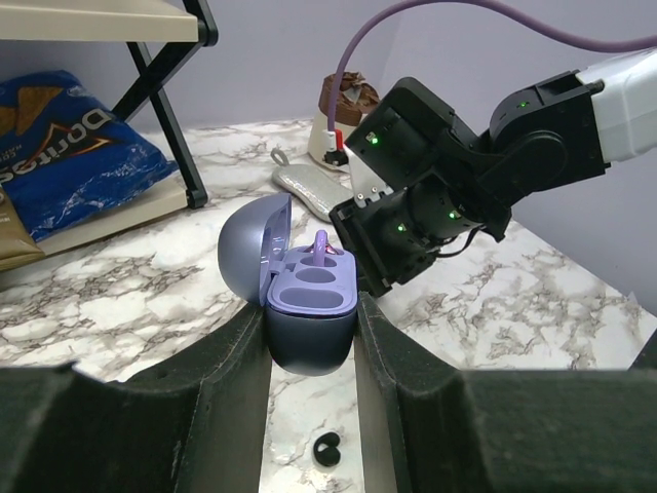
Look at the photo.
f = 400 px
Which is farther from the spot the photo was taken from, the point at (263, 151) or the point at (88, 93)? The point at (263, 151) is deeper.
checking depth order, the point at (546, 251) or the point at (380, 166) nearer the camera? I'd say the point at (380, 166).
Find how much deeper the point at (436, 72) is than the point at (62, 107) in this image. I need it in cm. Estimated 36.4 cm.
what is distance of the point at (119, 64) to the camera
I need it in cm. Maybe 57.9 cm.
